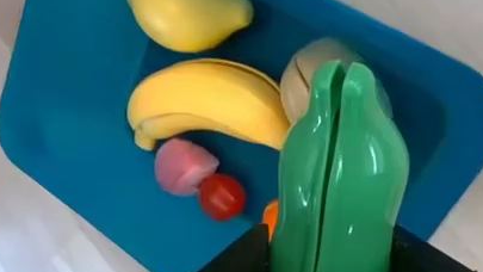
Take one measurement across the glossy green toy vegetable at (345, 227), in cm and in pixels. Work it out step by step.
Physical size: about 2.4 cm
Endpoints: (278, 220), (391, 232)
Apparent size = sqrt((391 - 278)^2 + (232 - 220)^2) = 114 px
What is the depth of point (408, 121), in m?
0.17
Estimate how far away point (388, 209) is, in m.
0.08
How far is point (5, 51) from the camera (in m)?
0.27
